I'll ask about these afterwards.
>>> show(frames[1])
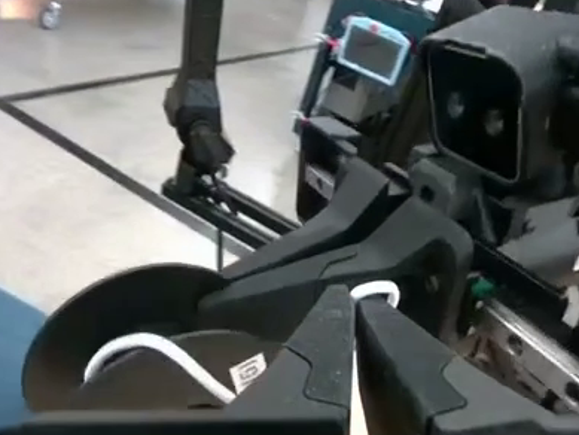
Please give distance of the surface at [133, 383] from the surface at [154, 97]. The Euclidean distance from the surface at [133, 383] to the surface at [154, 97] measures 2.77 m.
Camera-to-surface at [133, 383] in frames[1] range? The surface at [133, 383] in frames[1] appears at a camera distance of 0.11 m.
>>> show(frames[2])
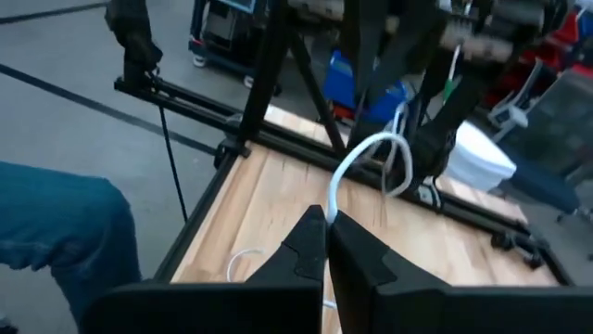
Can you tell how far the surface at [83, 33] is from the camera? Relative to the camera, the surface at [83, 33] sits at a depth of 2.17 m.
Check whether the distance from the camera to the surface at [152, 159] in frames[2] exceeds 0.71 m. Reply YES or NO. YES.
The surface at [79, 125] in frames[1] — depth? The camera sees the surface at [79, 125] in frames[1] at a depth of 2.25 m.
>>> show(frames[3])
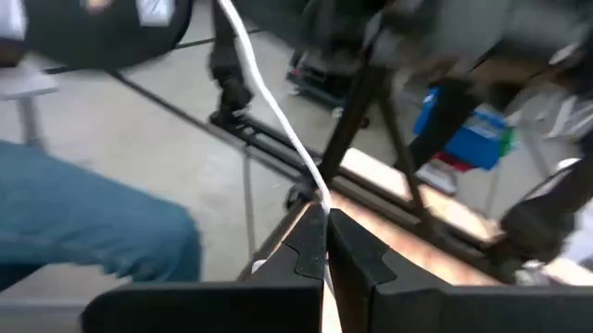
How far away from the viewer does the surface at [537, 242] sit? The surface at [537, 242] has a depth from the camera of 0.47 m.
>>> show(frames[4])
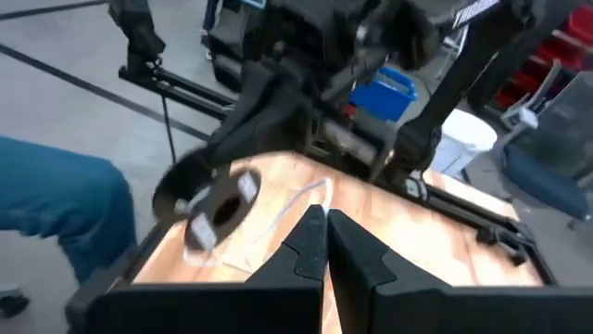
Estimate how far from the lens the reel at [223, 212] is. The reel at [223, 212] lies at roughly 0.20 m from the camera.
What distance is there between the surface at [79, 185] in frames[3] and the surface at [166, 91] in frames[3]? The surface at [79, 185] in frames[3] and the surface at [166, 91] in frames[3] sit about 1.71 m from each other.
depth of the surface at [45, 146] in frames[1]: The depth at the surface at [45, 146] in frames[1] is 2.05 m.
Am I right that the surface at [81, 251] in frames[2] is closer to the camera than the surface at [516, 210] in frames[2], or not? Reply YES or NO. YES.
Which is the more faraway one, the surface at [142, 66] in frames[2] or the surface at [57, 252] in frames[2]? In terms of distance to the camera, between the surface at [142, 66] in frames[2] and the surface at [57, 252] in frames[2] the larger belongs to the surface at [142, 66] in frames[2].
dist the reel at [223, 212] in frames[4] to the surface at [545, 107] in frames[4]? Going straight from the reel at [223, 212] in frames[4] to the surface at [545, 107] in frames[4] covers 2.43 m.
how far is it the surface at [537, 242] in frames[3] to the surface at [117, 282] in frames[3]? distance from the surface at [537, 242] in frames[3] to the surface at [117, 282] in frames[3] is roughly 1.19 m
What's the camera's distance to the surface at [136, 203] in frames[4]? The camera is separated from the surface at [136, 203] in frames[4] by 1.29 m.
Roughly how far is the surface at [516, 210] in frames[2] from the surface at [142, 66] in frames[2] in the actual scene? Straight-line distance, the surface at [516, 210] in frames[2] to the surface at [142, 66] in frames[2]: 0.97 m.
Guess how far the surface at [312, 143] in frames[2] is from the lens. The surface at [312, 143] in frames[2] sits 0.66 m from the camera.
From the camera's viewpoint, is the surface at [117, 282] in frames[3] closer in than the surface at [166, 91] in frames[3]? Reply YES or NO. YES.
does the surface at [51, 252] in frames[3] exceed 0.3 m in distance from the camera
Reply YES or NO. YES.
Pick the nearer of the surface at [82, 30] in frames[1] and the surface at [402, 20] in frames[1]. Looking at the surface at [82, 30] in frames[1] and the surface at [402, 20] in frames[1], the camera sits closer to the surface at [402, 20] in frames[1].
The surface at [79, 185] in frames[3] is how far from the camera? The distance between the lens and the surface at [79, 185] in frames[3] is 0.53 m.
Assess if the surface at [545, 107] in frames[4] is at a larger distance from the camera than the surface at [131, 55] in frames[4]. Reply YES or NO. YES.
